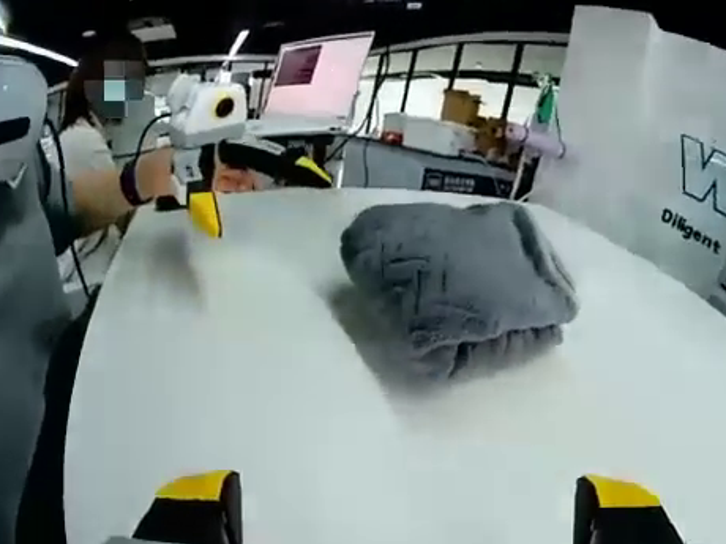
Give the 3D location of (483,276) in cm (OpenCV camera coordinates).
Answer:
(8.0, 0.2, 21.2)

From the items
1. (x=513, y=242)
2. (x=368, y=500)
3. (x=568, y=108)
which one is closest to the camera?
(x=368, y=500)

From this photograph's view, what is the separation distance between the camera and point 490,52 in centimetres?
335.6

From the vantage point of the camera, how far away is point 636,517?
0.047 m

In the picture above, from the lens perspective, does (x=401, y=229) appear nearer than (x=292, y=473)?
No

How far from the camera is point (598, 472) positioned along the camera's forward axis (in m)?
0.141

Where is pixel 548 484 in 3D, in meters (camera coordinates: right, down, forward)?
(0.102, 0.118, 0.137)

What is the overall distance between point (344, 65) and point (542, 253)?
657 mm

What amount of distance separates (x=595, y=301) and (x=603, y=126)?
235.3 cm

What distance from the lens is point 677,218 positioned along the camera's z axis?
1.561 metres

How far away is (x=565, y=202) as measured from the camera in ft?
7.244

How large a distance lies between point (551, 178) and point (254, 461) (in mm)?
2737

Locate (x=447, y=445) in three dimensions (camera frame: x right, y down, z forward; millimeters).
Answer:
(46, 97, 164)

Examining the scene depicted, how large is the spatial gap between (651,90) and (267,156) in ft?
8.937

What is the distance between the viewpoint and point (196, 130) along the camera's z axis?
0.924 feet

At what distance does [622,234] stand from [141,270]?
2.708 metres

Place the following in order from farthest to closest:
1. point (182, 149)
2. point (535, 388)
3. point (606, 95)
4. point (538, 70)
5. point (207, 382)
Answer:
1. point (538, 70)
2. point (606, 95)
3. point (182, 149)
4. point (535, 388)
5. point (207, 382)

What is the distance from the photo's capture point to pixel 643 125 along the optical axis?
1.608 meters

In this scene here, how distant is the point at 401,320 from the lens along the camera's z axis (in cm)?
20.4

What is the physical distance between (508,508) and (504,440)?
48 millimetres

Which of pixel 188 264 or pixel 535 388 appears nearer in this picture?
pixel 535 388

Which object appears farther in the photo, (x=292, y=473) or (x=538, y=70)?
(x=538, y=70)

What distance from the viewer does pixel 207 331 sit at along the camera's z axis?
230 mm
